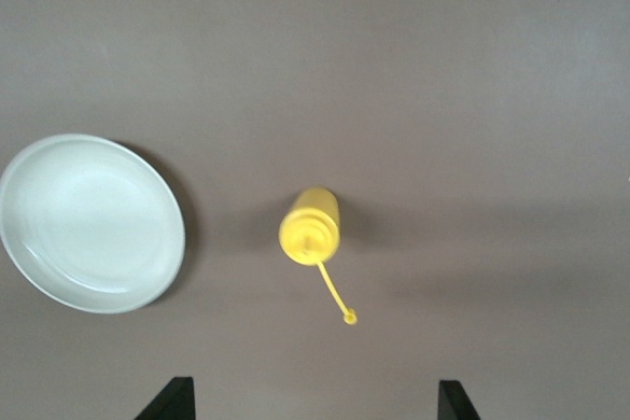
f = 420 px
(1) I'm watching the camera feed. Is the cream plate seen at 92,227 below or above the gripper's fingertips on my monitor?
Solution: above
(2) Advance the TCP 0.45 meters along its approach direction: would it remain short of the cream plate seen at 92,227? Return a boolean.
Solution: false
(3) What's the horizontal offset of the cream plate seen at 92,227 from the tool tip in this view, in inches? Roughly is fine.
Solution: left: 11 inches
